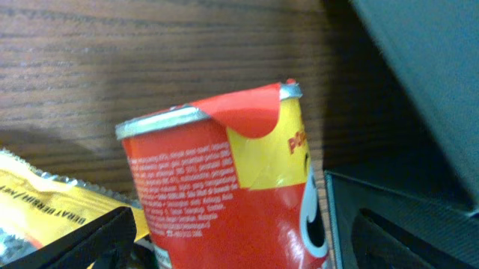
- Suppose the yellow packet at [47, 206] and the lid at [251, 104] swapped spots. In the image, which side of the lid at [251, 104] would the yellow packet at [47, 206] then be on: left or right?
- Right
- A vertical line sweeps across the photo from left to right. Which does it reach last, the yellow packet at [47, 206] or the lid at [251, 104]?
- The lid
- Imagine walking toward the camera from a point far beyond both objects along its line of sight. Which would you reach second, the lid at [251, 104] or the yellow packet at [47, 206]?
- The lid
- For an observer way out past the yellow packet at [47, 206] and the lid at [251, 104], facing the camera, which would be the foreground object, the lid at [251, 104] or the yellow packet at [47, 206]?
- The yellow packet
